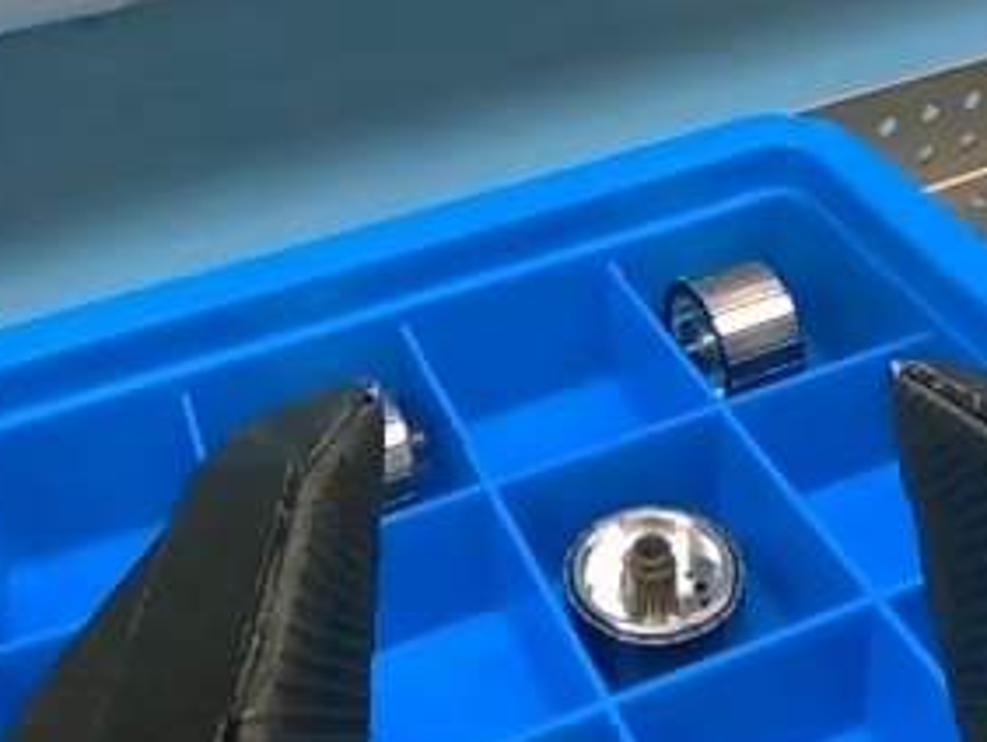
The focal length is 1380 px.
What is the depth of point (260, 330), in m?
0.319
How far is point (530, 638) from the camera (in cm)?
27.7
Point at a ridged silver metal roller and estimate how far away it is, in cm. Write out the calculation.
Location: (736, 323)
Opposite edges: (679, 346), (792, 308)
Span in the image = √((792 − 679)² + (346 − 308)²) = 119 px
True span ≈ 2.9 cm
Depth = focal length × true span ÷ span in the image = 1380 × 2.9 ÷ 119 = 33.6 cm
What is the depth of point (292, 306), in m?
0.319
